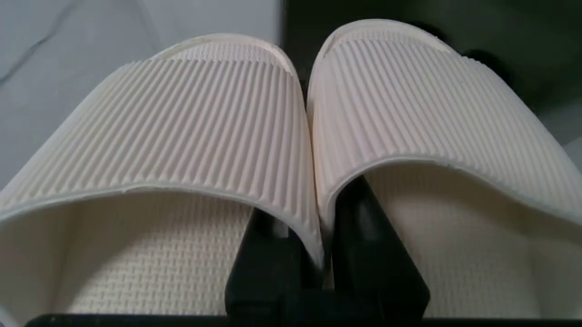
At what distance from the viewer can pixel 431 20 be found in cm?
43.2
